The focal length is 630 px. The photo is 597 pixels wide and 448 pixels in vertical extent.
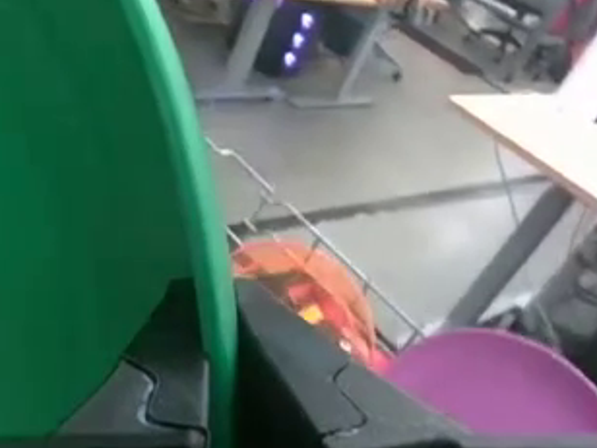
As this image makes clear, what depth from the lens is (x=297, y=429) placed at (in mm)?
66

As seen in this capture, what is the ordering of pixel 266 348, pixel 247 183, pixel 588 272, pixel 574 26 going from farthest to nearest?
pixel 574 26, pixel 247 183, pixel 588 272, pixel 266 348

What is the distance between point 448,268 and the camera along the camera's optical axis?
106.94 inches

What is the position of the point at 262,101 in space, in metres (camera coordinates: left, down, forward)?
(0.196, -0.637, 3.294)

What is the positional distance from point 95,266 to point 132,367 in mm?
69

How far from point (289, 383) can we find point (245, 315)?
2.1 centimetres

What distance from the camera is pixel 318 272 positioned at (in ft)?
1.746

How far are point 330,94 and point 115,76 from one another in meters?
3.701

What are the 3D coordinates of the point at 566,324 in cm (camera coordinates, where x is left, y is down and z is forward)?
(-85.0, 32.4, 225.5)

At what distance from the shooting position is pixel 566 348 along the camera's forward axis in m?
2.260

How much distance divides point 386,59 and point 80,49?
4602 mm

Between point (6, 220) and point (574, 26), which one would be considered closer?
point (6, 220)

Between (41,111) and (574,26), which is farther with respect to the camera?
(574,26)

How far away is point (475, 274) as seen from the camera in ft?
9.105

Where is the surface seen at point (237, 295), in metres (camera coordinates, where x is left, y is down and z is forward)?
(0.010, 0.011, 0.096)

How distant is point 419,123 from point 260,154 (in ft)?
4.689

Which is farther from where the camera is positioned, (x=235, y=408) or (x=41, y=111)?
(x=41, y=111)

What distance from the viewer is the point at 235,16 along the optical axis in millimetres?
3855

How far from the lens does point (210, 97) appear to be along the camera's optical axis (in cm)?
303.7

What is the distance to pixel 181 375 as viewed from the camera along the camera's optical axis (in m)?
0.070

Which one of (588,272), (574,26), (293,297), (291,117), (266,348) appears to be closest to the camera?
(266,348)

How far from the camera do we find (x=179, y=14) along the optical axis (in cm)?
378.6

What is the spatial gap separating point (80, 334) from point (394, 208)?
2843 millimetres
